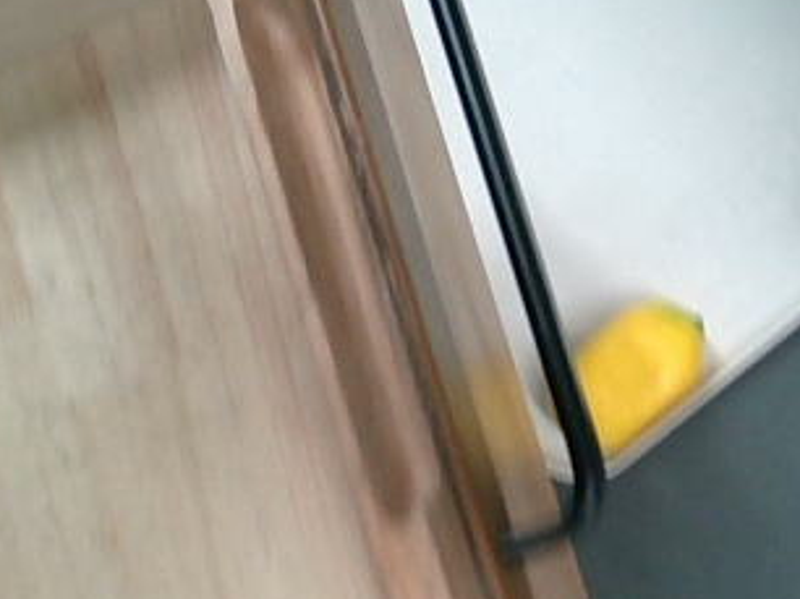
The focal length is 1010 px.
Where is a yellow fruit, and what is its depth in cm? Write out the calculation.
Position in the image: (639, 362)
Endpoints: (605, 328), (670, 406)
Size in the image = sqrt((670 - 605)^2 + (406 - 328)^2) = 102 px
True size: about 4.7 cm
Depth = focal length * true size / size in the image = 1010 * 4.7 / 102 = 46.5 cm
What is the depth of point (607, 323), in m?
0.508
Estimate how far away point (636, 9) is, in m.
0.495
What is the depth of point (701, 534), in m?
0.504
